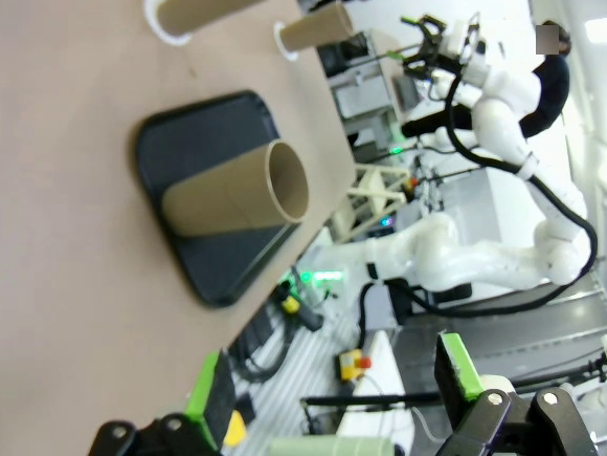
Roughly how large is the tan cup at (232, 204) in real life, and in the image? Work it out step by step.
Physical span: about 16.5 cm
Endpoints: (174, 230), (304, 173)
Span in the image = sqrt((304 - 174)^2 + (230 - 173)^2) = 142 px
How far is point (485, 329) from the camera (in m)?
3.59
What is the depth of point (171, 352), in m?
0.40
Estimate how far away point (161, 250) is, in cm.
42.0
